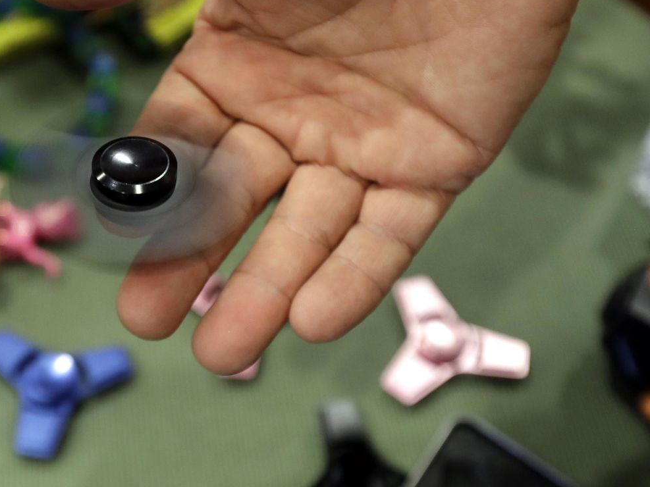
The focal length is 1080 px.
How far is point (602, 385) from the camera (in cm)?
39.5
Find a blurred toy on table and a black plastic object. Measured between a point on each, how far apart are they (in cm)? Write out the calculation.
Blurred toy on table: at (52, 386), depth: about 37.5 cm
Black plastic object: at (133, 174), depth: about 29.7 cm
Gap across the image: about 8.0 cm
Depth gap = 37.5 - 29.7 = 7.8 cm
Straight-line distance = sqrt(gap across the image^2 + depth gap^2) = sqrt(8.0^2 + 7.8^2) = 11.2 cm
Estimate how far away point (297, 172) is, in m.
0.340
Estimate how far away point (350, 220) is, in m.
0.332
